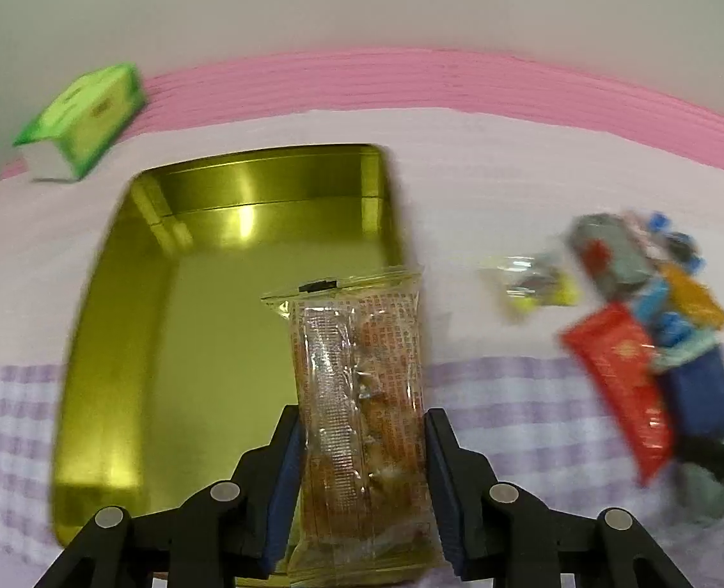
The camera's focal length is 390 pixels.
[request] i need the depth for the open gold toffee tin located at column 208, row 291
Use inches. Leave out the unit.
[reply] 9.3
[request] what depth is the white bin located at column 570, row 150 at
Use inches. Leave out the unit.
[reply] can't see any white bin
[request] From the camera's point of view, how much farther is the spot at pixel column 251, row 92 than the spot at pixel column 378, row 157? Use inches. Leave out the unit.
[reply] 5.0
